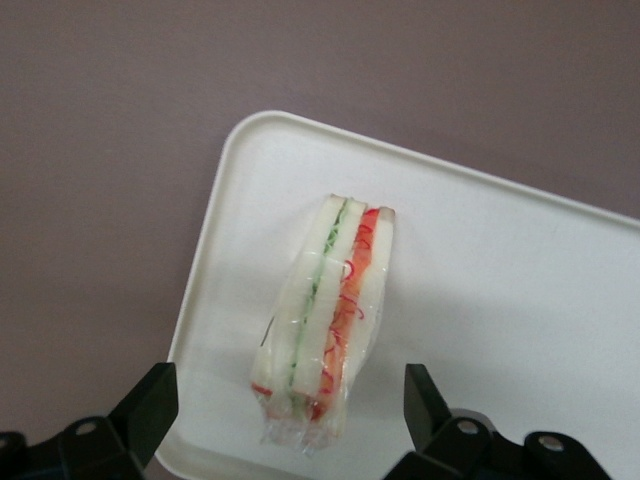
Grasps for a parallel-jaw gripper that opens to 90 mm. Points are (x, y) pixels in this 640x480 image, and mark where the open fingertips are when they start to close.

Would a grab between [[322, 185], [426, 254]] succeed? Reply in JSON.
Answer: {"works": false, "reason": "slips"}

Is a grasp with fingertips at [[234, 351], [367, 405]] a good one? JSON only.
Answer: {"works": true}

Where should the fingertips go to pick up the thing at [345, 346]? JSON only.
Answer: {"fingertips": [[236, 323], [391, 373]]}

